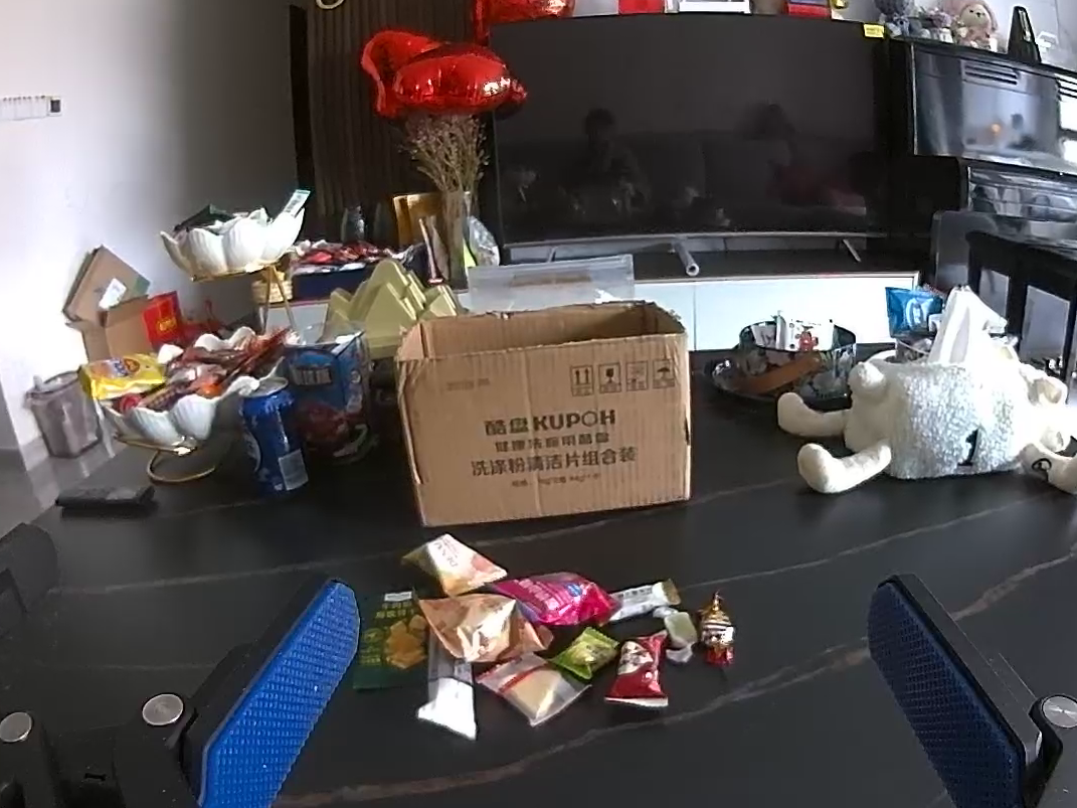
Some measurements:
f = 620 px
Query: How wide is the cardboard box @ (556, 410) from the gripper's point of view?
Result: 22.8 cm.
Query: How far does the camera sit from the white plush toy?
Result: 51.5 cm.
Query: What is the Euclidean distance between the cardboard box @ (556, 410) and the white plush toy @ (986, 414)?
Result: 40.1 cm.
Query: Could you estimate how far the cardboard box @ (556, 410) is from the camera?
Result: 48.0 cm.
